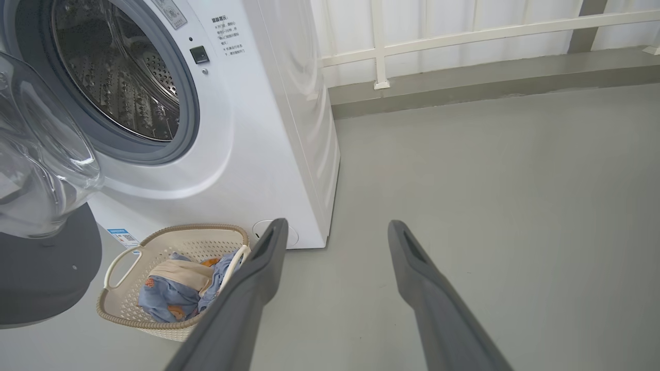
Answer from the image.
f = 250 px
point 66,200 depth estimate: 32.3 cm
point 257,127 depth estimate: 40.3 cm
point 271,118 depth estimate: 39.0 cm
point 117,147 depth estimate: 49.2 cm
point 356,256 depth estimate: 57.4 cm
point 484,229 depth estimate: 55.5 cm
